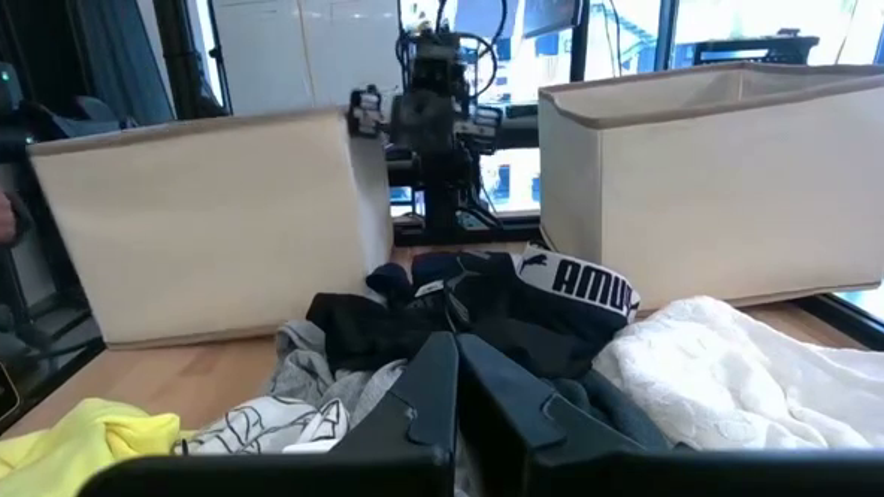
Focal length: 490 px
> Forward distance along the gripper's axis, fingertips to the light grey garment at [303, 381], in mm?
201 mm
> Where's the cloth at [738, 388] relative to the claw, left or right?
right
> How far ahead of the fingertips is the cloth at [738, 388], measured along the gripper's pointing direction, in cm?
16.0 cm
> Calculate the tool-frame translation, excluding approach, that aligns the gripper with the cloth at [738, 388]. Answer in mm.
right: 190 mm, then down: 119 mm
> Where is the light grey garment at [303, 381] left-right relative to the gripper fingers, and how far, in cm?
left: 9.1 cm
